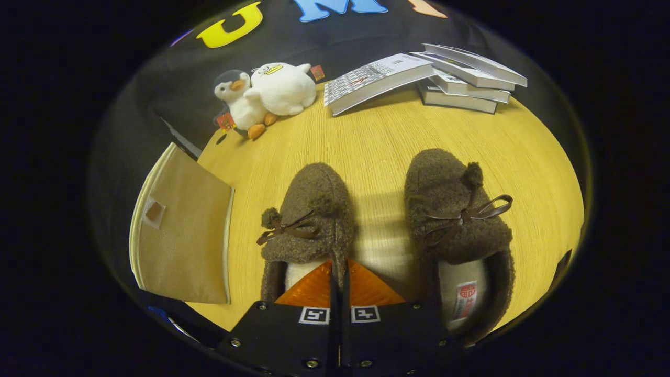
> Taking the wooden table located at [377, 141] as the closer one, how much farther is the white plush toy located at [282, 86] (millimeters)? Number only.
58
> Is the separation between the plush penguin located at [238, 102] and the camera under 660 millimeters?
Yes
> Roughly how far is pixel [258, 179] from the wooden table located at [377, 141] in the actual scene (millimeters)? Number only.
234
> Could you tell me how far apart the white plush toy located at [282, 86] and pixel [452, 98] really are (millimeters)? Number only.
370
